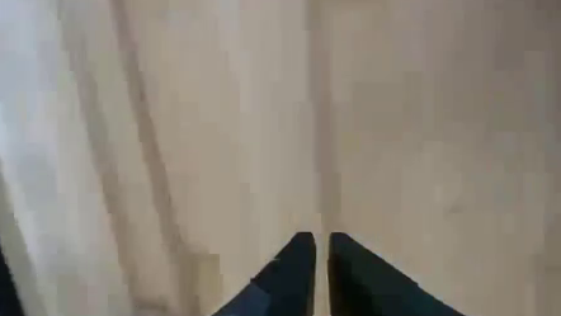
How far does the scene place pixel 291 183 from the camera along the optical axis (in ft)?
0.749

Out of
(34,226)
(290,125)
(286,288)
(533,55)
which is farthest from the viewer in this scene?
(34,226)

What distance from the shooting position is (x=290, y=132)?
22.0cm

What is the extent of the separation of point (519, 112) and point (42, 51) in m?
0.275

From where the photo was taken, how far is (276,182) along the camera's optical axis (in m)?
0.231

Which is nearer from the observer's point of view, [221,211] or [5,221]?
[221,211]

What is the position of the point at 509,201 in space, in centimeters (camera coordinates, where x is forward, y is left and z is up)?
(18.8, -10.7, -2.0)

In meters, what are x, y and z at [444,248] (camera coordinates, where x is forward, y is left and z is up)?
(0.205, -0.084, -0.046)

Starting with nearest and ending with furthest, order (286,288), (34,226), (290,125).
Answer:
1. (286,288)
2. (290,125)
3. (34,226)

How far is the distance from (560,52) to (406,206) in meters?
0.093

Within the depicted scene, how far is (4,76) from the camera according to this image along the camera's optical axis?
11.19 inches

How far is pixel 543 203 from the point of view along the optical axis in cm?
18.3

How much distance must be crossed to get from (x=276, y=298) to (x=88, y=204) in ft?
0.865

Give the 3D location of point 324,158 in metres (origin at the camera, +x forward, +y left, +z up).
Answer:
(0.217, -0.023, 0.000)

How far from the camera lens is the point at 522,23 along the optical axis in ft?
0.555

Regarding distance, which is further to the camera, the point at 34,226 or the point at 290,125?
the point at 34,226

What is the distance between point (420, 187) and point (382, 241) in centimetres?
3.7

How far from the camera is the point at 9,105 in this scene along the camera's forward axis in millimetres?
290

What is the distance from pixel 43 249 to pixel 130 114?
0.157m

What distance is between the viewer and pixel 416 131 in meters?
0.196

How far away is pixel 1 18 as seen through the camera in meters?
0.270

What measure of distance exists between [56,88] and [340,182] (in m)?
0.195

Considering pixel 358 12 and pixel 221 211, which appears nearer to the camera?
pixel 358 12
